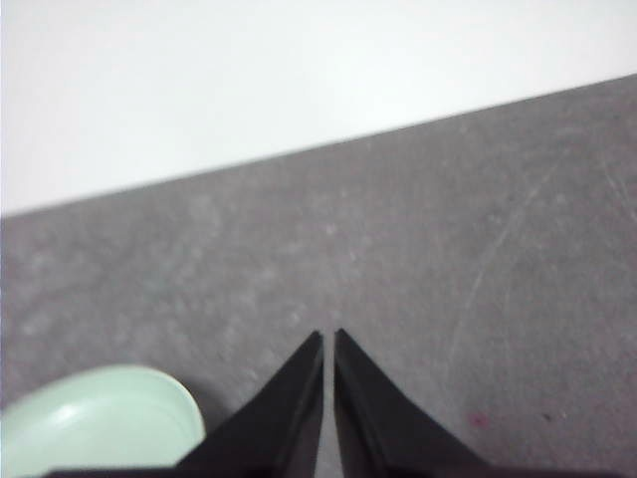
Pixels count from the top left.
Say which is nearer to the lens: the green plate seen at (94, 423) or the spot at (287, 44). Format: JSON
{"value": "green plate seen at (94, 423)"}
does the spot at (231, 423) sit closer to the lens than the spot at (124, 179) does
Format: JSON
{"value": true}
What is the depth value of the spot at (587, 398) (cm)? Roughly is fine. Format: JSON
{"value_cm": 25}
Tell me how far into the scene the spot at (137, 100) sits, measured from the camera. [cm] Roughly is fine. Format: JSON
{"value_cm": 69}
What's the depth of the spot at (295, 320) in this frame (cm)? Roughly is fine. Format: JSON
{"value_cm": 37}
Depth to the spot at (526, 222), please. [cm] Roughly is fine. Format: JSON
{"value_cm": 41}
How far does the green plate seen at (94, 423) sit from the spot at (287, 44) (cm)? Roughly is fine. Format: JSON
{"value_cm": 53}
